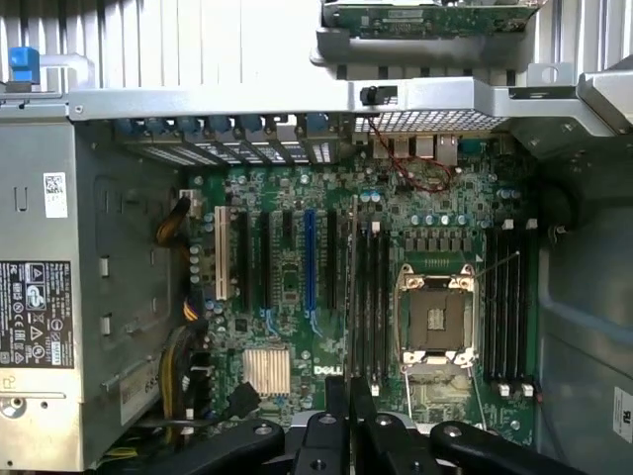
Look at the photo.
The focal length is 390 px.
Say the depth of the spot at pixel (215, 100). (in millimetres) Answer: Depth: 212 mm.
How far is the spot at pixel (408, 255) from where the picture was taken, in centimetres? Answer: Estimated at 36.1 cm.
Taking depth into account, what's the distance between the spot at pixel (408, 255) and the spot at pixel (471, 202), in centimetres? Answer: They're about 7.5 cm apart.
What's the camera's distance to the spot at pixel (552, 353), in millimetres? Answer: About 334 mm from the camera.
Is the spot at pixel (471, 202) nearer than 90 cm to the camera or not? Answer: Yes.
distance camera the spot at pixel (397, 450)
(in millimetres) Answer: 83 mm.
